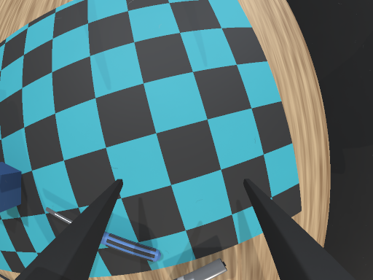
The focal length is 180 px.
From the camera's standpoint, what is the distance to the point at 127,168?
12.6 centimetres

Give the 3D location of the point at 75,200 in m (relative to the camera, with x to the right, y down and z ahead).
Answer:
(-0.091, 0.050, 0.119)

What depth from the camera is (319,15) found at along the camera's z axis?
11.94 inches

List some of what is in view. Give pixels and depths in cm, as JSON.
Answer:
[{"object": "battery", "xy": [206, 271], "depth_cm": 12.0}, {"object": "screwdriver", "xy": [121, 243], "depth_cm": 11.3}]

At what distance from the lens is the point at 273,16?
15.1cm

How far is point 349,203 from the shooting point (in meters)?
0.307

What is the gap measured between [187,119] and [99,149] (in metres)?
0.072

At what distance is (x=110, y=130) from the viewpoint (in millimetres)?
126

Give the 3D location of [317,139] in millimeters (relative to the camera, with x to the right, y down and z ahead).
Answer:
(137, 0, 151)

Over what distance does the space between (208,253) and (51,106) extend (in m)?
0.185

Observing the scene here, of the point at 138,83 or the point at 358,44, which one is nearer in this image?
the point at 138,83

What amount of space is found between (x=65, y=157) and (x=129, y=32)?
0.391ft

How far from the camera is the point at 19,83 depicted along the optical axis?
114 millimetres

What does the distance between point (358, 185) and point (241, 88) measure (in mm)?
440

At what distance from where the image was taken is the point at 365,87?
0.791ft

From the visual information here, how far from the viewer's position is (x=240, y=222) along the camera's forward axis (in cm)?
13.6

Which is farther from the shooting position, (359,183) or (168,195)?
(359,183)

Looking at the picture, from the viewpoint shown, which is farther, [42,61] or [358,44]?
[358,44]
